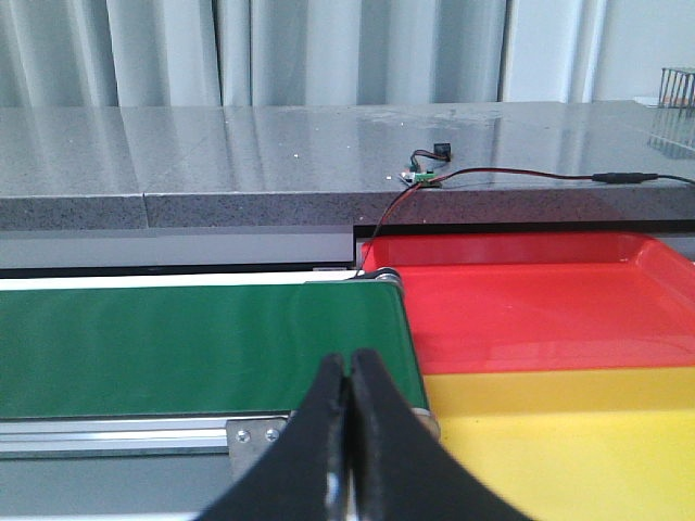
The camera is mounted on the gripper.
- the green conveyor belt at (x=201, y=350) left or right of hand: Left
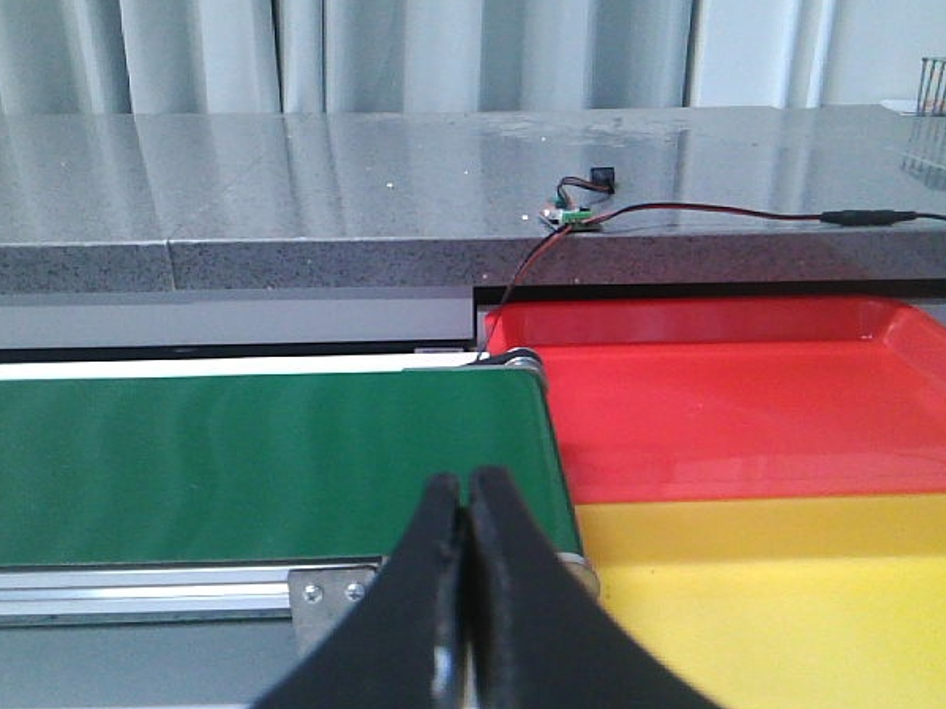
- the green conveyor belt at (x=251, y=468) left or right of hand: Left
